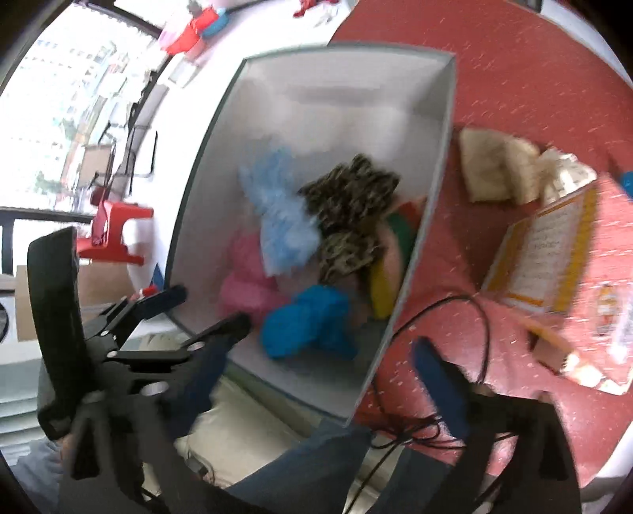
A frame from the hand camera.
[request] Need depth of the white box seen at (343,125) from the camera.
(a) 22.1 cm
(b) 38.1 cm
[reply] (a)
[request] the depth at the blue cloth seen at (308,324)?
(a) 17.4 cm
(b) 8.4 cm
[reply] (a)
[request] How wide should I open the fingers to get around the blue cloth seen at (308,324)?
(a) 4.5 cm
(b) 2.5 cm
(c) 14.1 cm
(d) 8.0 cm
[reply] (a)
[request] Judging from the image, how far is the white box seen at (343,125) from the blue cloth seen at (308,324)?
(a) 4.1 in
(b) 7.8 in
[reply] (b)
